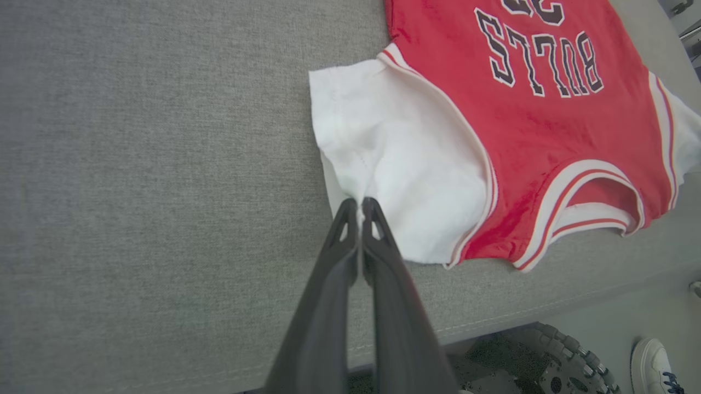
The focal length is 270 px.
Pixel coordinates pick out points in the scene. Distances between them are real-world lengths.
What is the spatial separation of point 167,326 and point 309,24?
0.19 meters

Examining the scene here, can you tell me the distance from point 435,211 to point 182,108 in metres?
0.15

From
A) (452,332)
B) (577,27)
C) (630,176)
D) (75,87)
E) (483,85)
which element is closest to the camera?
(75,87)

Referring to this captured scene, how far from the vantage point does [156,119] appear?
13.4 cm

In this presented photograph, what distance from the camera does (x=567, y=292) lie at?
0.701 feet

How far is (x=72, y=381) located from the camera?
0.379 ft

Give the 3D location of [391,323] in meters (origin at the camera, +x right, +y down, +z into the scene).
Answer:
(0.010, 0.032, 0.062)

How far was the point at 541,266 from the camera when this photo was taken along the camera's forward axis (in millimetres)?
203

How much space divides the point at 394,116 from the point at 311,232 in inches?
3.30

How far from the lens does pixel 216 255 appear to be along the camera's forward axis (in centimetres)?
13.6

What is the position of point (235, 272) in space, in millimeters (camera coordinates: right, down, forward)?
(-59, 44, 139)

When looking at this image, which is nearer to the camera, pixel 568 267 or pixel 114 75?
pixel 114 75

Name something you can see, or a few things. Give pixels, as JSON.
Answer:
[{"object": "wheel", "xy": [553, 356]}, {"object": "shoe", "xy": [658, 364]}]

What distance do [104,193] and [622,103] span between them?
1.440 feet

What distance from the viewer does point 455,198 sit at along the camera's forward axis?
0.488 feet

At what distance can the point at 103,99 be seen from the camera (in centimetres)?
12.7

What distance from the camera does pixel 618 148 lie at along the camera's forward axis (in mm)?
243

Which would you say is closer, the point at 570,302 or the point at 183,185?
the point at 183,185
